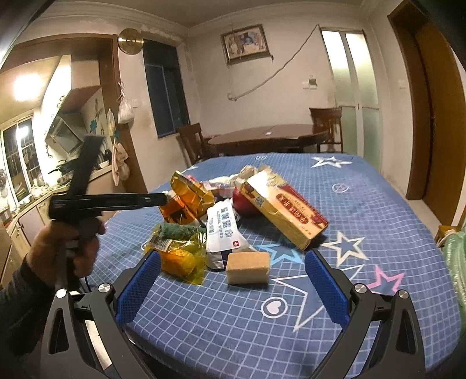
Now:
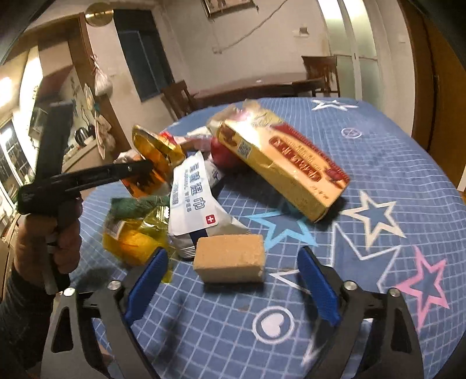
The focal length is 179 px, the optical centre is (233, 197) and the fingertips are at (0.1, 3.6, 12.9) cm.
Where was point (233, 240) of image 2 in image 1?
[252, 255]
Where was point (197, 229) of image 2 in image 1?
[226, 249]
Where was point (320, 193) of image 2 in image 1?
[306, 230]
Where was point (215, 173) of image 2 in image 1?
[236, 215]
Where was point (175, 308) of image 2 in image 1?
[207, 299]
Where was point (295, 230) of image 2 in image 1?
[289, 255]
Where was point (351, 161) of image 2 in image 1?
[335, 210]
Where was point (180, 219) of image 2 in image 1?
[215, 242]
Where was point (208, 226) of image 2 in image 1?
[234, 248]
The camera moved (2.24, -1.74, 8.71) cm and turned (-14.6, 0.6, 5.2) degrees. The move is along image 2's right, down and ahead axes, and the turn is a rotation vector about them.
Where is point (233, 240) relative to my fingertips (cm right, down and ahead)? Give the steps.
In image 1: (252, 255)
Lens distortion: small
Without the rotation = (252, 255) rotated by (14.6, -0.6, -5.2) degrees = (252, 206)
Parallax in y = 206 - 240 = -34 px
Pixels from centre = 206 - 197 = 9 px
Depth = (focal length * move down - pixels from centre * move ahead) / parallax = (179 * (-1.74) - 9 * 8.71) / (-34) = (-311.46 - 78.39) / (-34) = -389.85 / (-34) = 11.5 cm
Right of the camera = (x - centre x) * depth / focal length = (233 - 233) * 11.5 / 179 = 0.0 cm
Down from the camera = (y - centre y) * depth / focal length = (240 - 197) * 11.5 / 179 = 2.8 cm
Offset = (right, down, depth) - fingertips = (0.0, 2.8, 11.5) - (0.1, 3.6, 12.9) = (-0.1, -0.8, -1.4) cm
Would the fingertips close on that exact spot? maybe
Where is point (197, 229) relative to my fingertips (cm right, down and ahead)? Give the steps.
In image 1: (226, 249)
Lens distortion: small
Without the rotation = (226, 249) rotated by (14.6, -0.6, -5.2) degrees = (227, 203)
Parallax in x = 227 - 197 = 30 px
Pixels from centre = 227 - 233 = -6 px
Depth = (focal length * move right - pixels from centre * move ahead) / parallax = (179 * 2.24 - (-6) * 8.71) / 30 = (400.96 - (-52.26)) / 30 = 453.22 / 30 = 15.1 cm
Right of the camera = (x - centre x) * depth / focal length = (197 - 233) * 15.1 / 179 = -3.0 cm
Down from the camera = (y - centre y) * depth / focal length = (229 - 197) * 15.1 / 179 = 2.7 cm
Offset = (right, down, depth) - fingertips = (-3.0, 2.7, 15.1) - (0.1, 3.6, 12.9) = (-3.1, -0.9, 2.2) cm
Would the fingertips close on that exact spot? no
